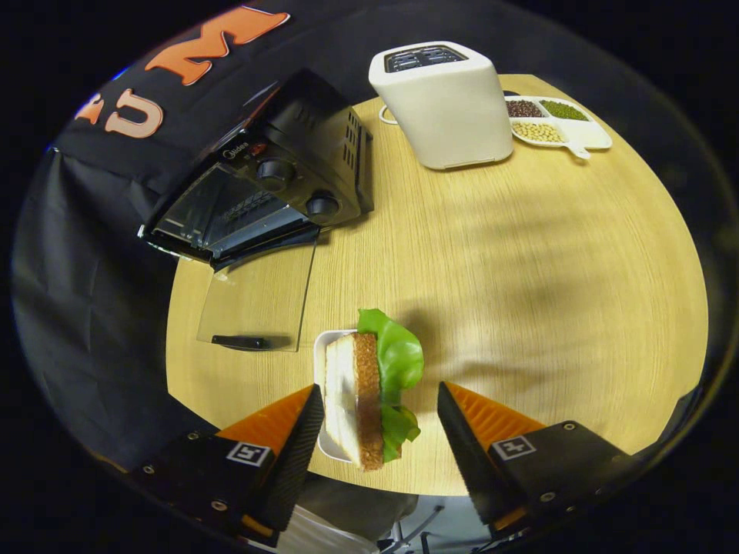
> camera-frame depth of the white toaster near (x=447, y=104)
It's about 0.168 meters away.
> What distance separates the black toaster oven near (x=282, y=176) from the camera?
0.193 meters or so.
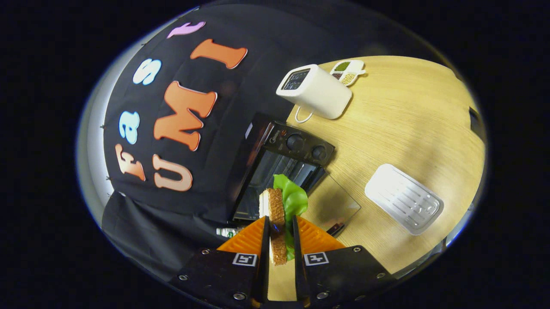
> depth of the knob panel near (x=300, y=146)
It's about 0.276 meters away.
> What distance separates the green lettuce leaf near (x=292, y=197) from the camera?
0.143 meters or so.
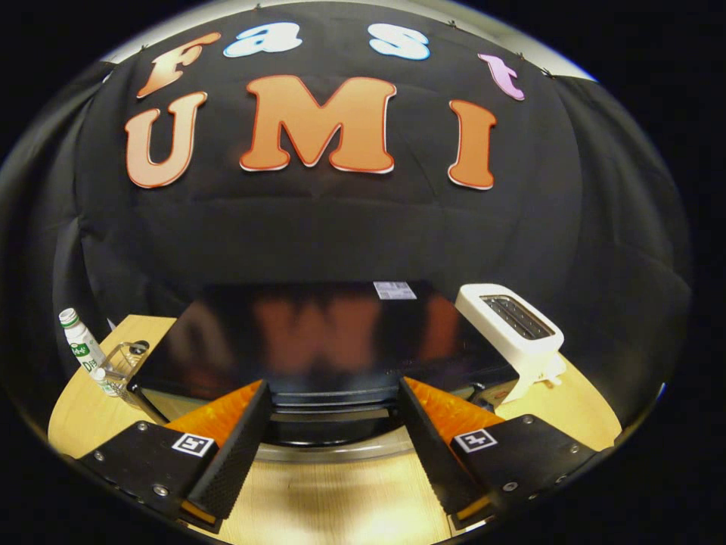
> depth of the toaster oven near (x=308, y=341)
It's about 0.195 meters away.
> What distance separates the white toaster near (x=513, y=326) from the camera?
0.298 meters or so.
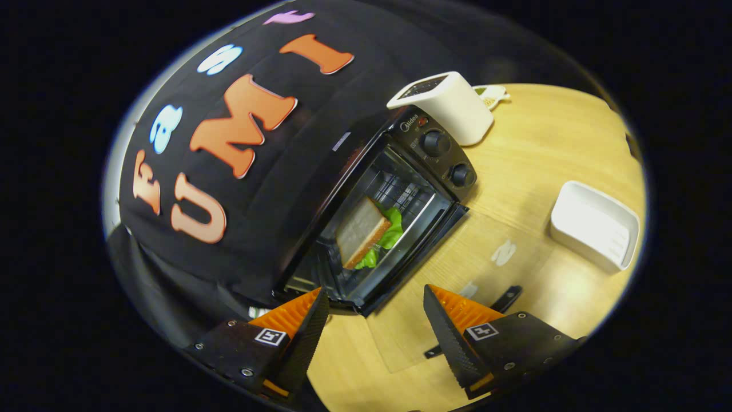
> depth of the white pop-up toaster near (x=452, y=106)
It's about 0.248 meters away.
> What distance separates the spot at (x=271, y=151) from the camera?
0.537 meters or so.
